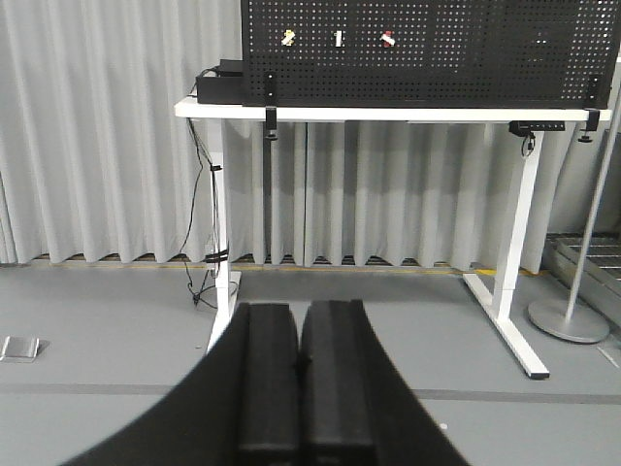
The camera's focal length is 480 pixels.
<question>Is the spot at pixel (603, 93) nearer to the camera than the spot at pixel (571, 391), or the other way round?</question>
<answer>Should be the spot at pixel (603, 93).</answer>
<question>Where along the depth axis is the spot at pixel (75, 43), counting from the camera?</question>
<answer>It's about 1.91 m away.</answer>
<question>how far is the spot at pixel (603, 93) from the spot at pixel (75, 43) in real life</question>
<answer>Roughly 1.84 m in a straight line.</answer>
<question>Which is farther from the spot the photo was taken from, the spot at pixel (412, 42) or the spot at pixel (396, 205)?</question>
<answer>The spot at pixel (396, 205) is more distant.</answer>
